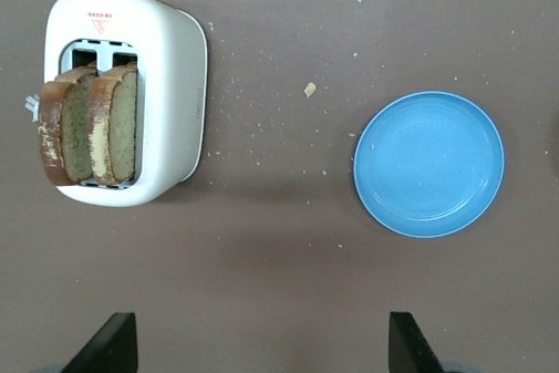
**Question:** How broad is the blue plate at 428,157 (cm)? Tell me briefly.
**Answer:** Somewhere near 19.6 cm.

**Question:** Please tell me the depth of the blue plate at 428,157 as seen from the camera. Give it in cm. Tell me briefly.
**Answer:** Close to 58.4 cm.

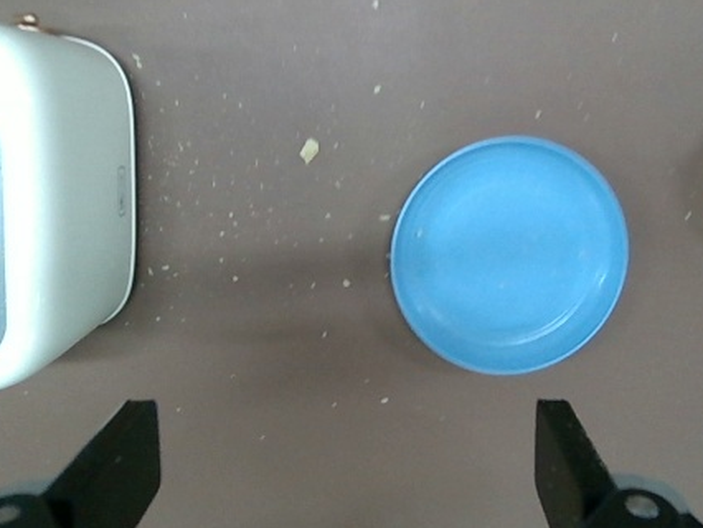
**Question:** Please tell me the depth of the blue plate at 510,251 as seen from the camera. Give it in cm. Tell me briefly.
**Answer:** Close to 54.5 cm.

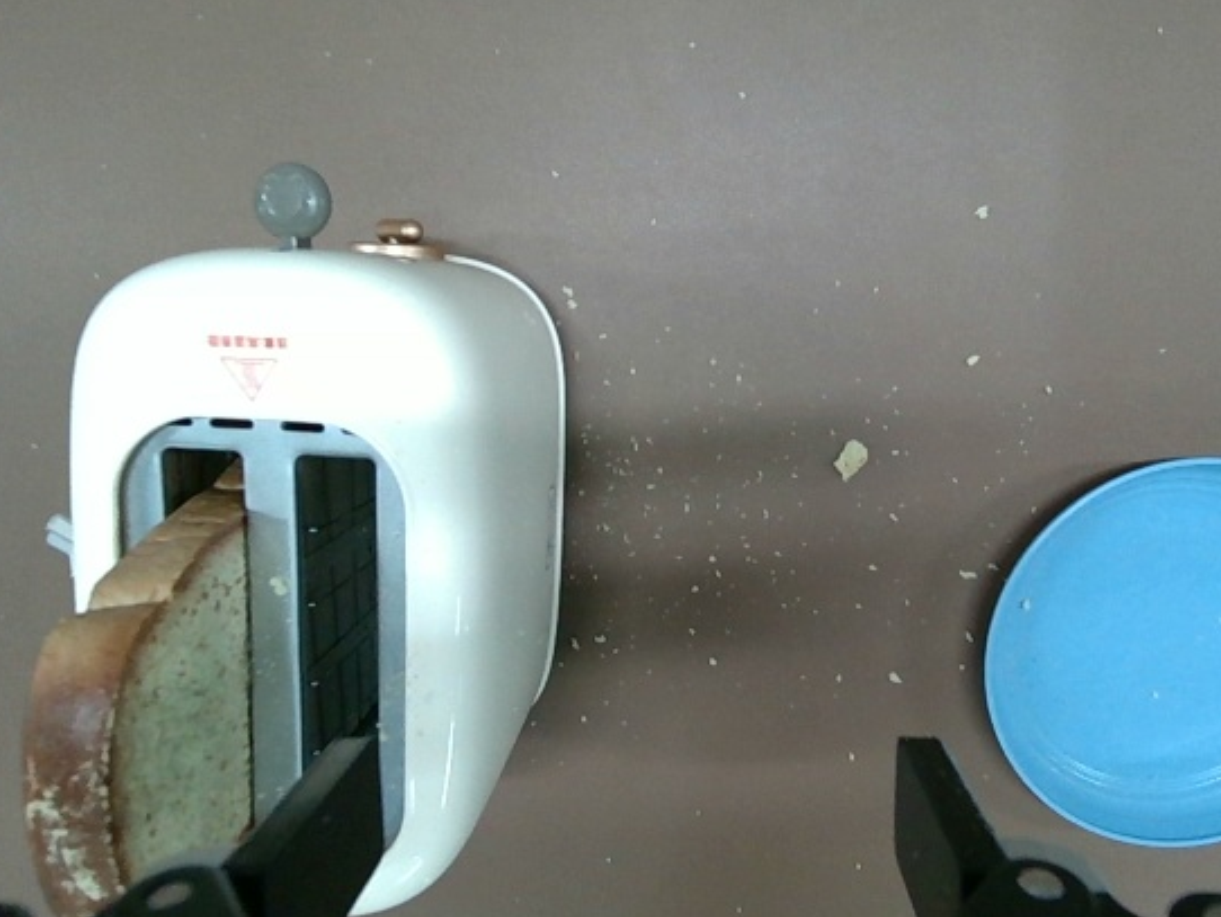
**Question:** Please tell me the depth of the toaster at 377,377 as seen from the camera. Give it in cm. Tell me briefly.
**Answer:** Close to 25.8 cm.

